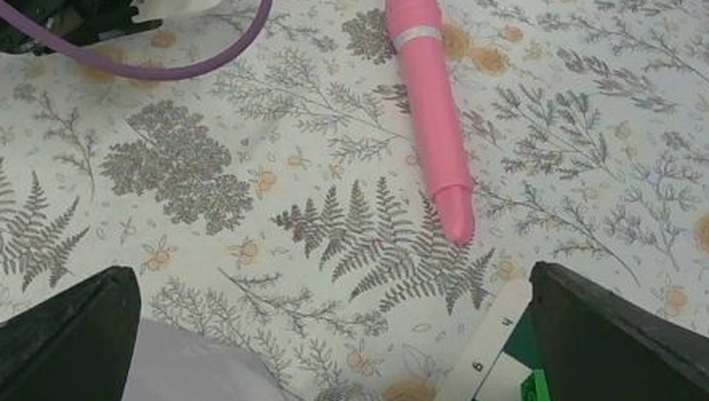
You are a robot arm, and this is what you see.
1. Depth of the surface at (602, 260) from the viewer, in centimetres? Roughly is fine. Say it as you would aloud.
forty-nine centimetres
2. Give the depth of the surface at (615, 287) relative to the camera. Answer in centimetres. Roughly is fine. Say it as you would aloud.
forty-eight centimetres
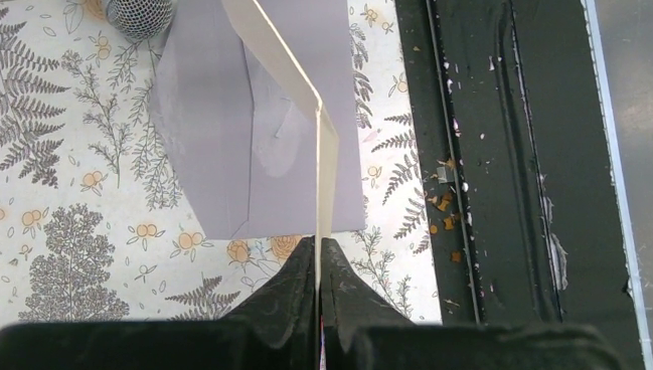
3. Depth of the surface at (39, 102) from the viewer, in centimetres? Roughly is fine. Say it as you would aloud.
thirty-six centimetres
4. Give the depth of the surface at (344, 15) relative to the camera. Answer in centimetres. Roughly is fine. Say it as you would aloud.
thirty-six centimetres
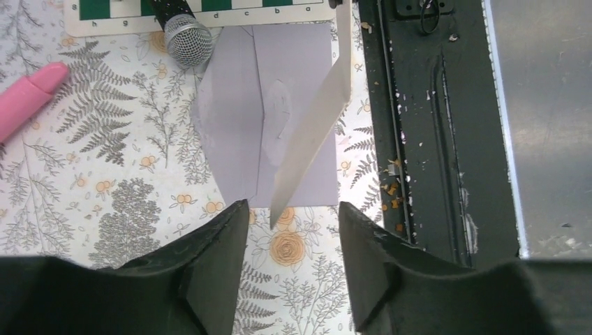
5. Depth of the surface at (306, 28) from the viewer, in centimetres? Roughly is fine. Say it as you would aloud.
thirty-six centimetres
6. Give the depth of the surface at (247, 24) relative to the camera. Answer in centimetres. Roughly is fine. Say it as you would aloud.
thirty-six centimetres
